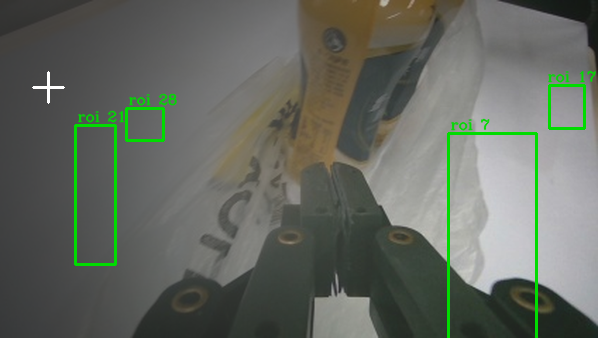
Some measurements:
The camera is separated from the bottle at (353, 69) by 5.2 inches.
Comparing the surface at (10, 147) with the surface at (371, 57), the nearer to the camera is the surface at (371, 57).
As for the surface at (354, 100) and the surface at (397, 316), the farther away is the surface at (354, 100).
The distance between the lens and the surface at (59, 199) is 7.7 inches.
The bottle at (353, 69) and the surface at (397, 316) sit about 3.9 inches from each other.
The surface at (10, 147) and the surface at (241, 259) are 7.4 inches apart.
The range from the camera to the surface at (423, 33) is 5.0 inches.
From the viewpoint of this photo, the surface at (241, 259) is 7.2 inches away.
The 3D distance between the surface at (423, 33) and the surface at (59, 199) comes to 9.1 inches.
